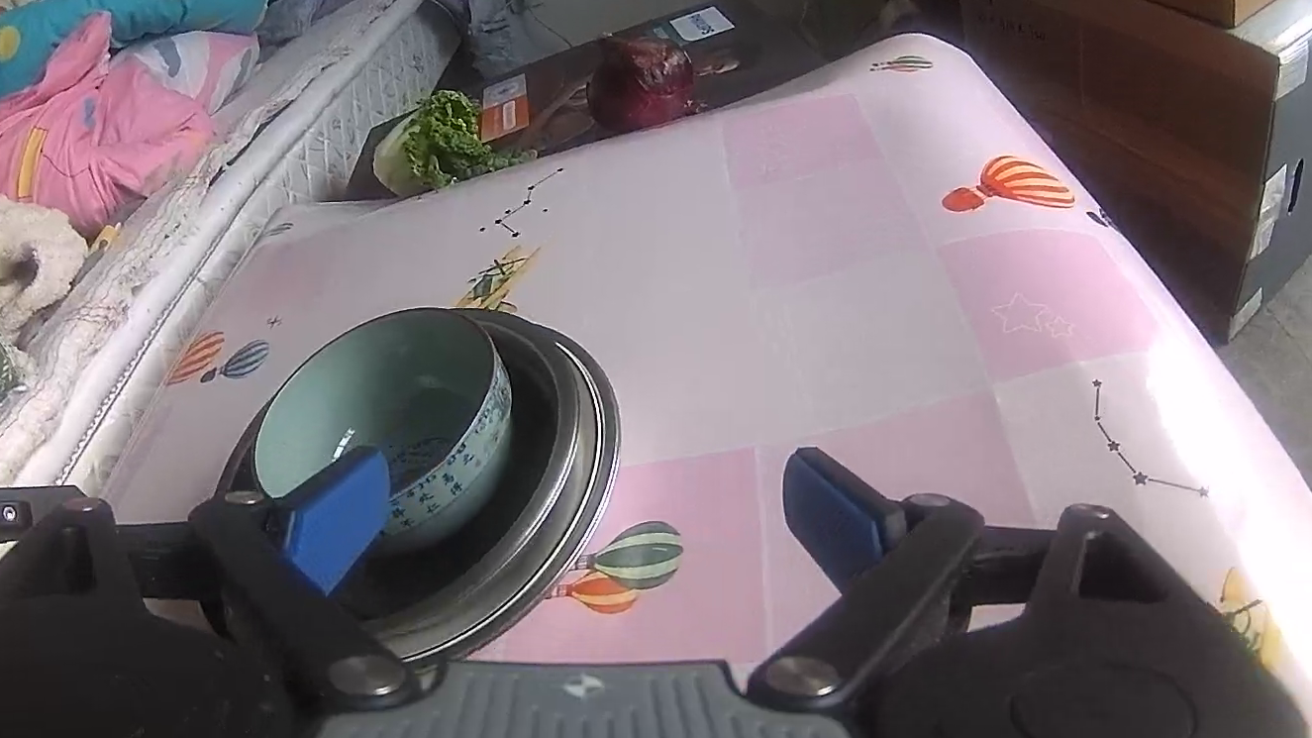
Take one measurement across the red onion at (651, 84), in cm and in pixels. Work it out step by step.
Physical size: about 9.3 cm
Edges: (590, 83), (692, 85)
Size in the image = sqrt((692 - 590)^2 + (85 - 83)^2) = 102 px
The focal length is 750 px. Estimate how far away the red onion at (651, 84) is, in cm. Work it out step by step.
Depth = focal length * physical size / size in the image = 750 * 9.3 / 102 = 68.4 cm
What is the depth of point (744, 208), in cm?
44.6
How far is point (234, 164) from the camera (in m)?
0.862
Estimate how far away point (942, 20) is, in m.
1.329
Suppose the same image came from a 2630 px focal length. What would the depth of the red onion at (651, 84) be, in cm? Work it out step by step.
Depth = focal length * physical size / size in the image = 2630 * 9.3 / 102 = 239.8 cm
